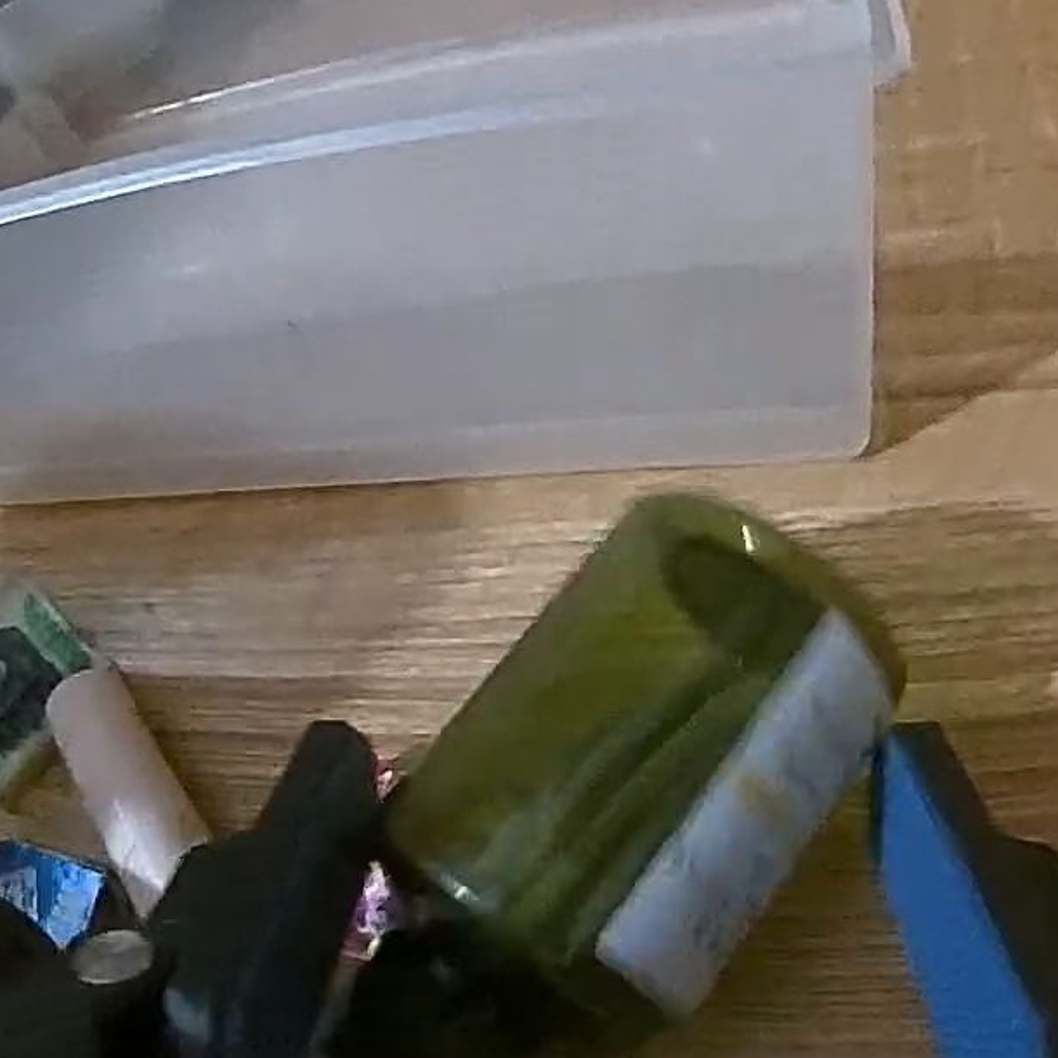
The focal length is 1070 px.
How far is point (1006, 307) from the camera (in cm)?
17.8
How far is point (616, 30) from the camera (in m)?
0.26
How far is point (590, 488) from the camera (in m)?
0.17
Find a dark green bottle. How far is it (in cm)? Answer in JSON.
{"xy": [649, 760], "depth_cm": 10.1}
